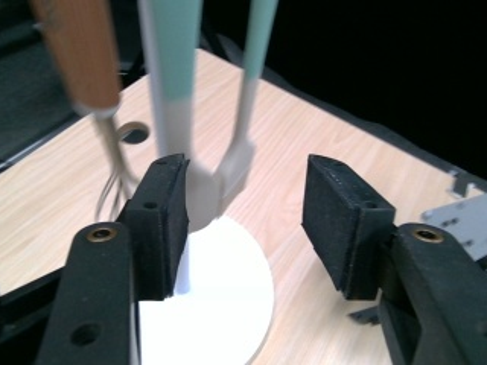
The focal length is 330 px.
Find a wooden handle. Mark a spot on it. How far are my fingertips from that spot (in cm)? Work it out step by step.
Where the fingertips would meet: pixel (254, 188), depth ≈ 11.2 cm
Wooden handle: pixel (76, 22), depth ≈ 9.8 cm
Forward = object depth - fingertip depth = 9.8 - 11.2 = -1.4 cm
Right of the fingertips ≈ -5.4 cm
Down from the fingertips ≈ -5.0 cm
Total distance = √(forward² + right² + down²) = √((-1.4)² + (-5.4)² + (-5.0)²) = 7.5 cm
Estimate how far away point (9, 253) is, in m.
0.389
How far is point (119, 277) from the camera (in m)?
0.061
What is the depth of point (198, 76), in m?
0.612
